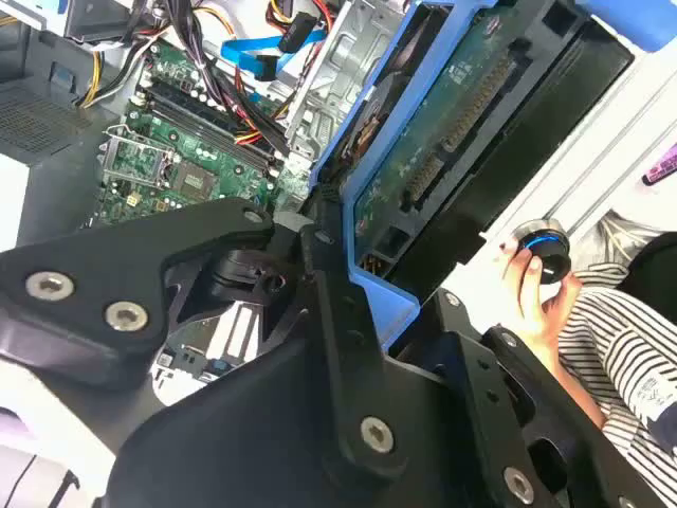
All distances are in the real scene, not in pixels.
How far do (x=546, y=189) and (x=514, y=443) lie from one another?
47.1 cm

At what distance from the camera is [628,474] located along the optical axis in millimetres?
84

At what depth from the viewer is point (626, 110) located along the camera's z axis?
1.421ft

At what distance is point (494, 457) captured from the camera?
0.069 meters

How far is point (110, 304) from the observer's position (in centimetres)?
6.5

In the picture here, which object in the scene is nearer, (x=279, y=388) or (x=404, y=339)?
(x=279, y=388)

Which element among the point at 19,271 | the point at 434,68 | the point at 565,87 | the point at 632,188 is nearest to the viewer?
the point at 19,271

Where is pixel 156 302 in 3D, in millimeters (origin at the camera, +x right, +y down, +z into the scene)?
(-30, 8, 70)

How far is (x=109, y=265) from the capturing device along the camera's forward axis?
71 millimetres

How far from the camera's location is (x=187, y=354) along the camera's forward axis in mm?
440

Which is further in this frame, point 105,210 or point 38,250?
point 105,210

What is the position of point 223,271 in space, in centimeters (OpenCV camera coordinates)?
(-2.7, 0.5, 10.0)

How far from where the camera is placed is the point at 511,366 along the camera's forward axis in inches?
4.26

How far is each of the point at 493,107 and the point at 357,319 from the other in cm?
6.3

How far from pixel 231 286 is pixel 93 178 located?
16.74 inches

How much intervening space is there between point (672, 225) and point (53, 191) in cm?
85.7

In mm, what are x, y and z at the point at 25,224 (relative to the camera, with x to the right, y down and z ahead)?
(-264, -23, 353)

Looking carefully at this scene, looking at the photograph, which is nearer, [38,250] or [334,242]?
[38,250]

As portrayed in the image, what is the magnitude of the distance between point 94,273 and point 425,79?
0.099 m

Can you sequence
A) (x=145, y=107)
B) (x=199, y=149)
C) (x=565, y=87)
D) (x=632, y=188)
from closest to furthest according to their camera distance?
1. (x=565, y=87)
2. (x=145, y=107)
3. (x=199, y=149)
4. (x=632, y=188)

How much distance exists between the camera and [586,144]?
1.486 feet

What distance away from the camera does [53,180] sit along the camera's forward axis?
362 millimetres

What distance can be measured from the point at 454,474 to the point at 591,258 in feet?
2.611
